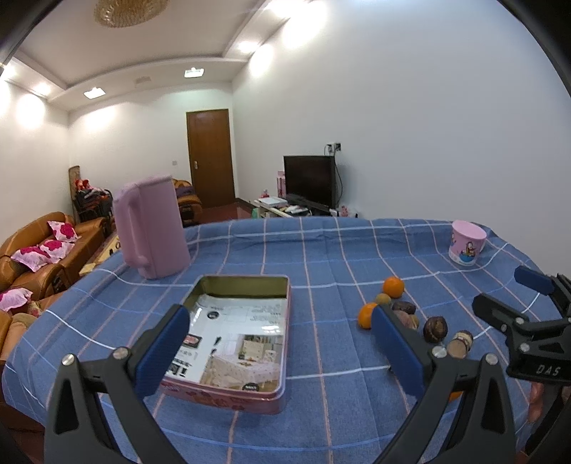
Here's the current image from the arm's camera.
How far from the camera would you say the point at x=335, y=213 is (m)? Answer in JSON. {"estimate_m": 1.606}
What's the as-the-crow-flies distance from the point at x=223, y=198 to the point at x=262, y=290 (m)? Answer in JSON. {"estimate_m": 4.401}
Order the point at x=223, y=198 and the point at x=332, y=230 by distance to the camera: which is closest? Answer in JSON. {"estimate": "point at x=332, y=230"}
